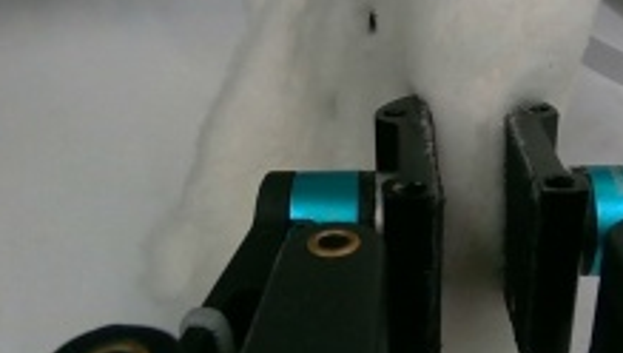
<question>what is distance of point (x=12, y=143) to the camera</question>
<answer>0.287 metres</answer>
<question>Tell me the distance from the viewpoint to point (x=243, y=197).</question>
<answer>0.187 metres</answer>
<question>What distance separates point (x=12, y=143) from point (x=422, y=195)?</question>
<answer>0.247 metres</answer>
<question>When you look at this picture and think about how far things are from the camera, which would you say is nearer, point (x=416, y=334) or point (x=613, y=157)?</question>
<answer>point (x=416, y=334)</answer>
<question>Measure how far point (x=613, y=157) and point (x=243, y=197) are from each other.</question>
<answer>0.127 metres</answer>
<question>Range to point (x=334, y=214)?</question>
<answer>0.090 metres</answer>
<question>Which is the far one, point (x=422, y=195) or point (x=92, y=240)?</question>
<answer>point (x=92, y=240)</answer>
